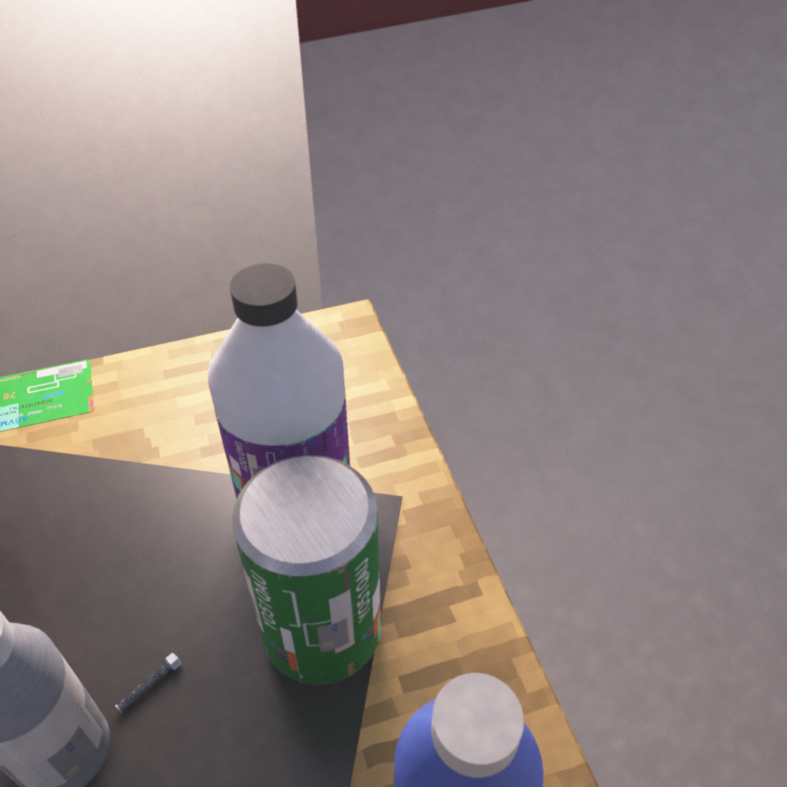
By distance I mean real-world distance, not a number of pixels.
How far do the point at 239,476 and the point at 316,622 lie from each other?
9.8 centimetres

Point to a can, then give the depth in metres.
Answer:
[312, 566], 0.347 metres

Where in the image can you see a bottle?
(275, 379)

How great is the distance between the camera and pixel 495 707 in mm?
269

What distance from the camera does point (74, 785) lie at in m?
0.394

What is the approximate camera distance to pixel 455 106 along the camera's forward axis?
8.927ft

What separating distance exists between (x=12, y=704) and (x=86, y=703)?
5.7 centimetres

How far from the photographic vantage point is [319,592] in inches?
14.11

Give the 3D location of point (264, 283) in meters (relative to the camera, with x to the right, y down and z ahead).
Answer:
(-0.060, -0.051, 0.372)

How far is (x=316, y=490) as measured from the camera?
1.220 ft

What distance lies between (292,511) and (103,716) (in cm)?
16.4

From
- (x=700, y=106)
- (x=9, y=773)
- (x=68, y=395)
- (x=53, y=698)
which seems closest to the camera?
(x=53, y=698)

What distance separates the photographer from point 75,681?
0.375 meters

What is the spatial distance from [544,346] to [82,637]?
5.236 ft

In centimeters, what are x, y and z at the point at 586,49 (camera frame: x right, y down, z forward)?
(72.0, -128.2, 301.1)

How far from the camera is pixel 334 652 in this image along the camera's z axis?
15.94 inches

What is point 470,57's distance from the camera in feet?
9.727

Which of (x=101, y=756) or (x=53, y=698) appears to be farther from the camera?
(x=101, y=756)

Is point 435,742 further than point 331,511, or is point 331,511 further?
point 331,511
